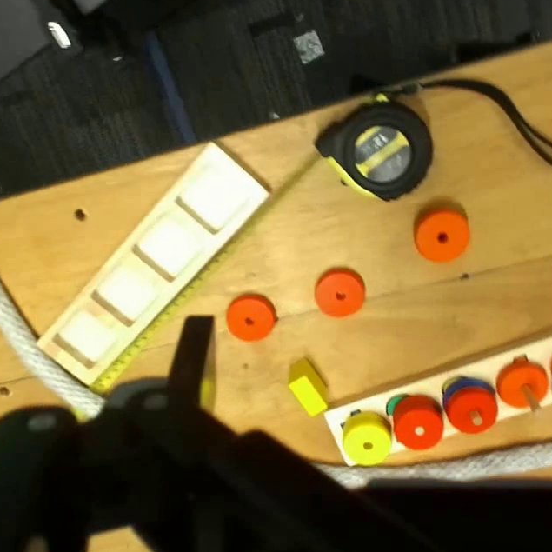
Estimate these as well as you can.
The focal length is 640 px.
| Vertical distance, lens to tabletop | 45 centimeters. |
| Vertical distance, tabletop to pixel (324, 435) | 0 centimeters. |
